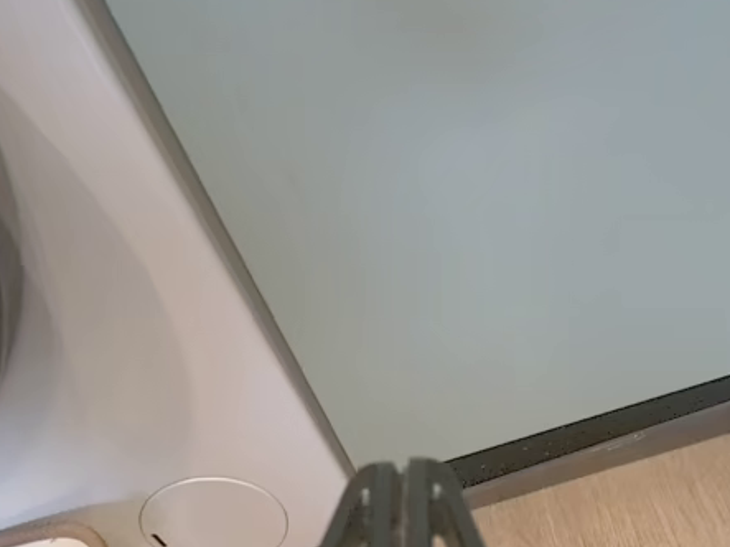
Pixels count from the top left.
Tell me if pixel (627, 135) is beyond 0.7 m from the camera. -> Nope
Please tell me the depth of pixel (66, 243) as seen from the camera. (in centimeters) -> About 46.2 cm from the camera.
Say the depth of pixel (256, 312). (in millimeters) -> Roughly 499 mm from the viewpoint.
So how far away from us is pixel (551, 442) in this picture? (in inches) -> Approximately 23.1 in.
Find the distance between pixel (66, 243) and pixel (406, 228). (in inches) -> That's roughly 7.4 in.
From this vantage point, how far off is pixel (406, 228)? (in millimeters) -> Around 470 mm.
